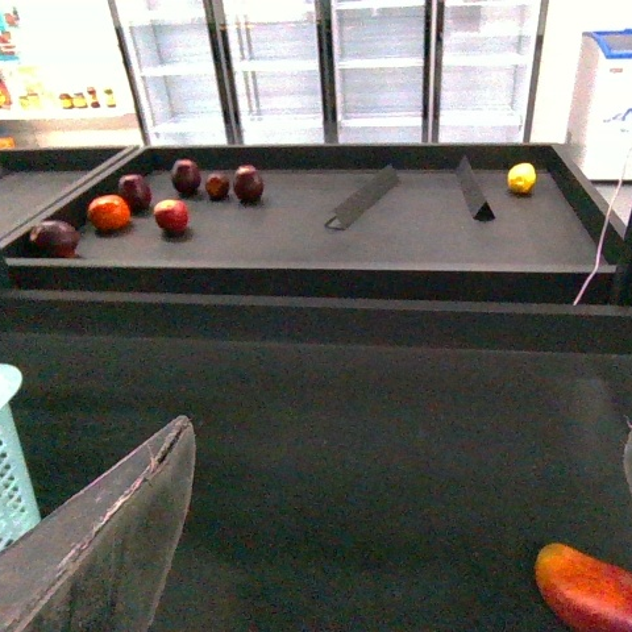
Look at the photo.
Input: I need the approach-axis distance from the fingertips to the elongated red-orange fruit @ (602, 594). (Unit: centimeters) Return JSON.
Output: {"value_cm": 19.2}
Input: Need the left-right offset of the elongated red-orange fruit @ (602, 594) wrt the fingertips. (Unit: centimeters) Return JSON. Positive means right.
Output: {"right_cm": 19.2}
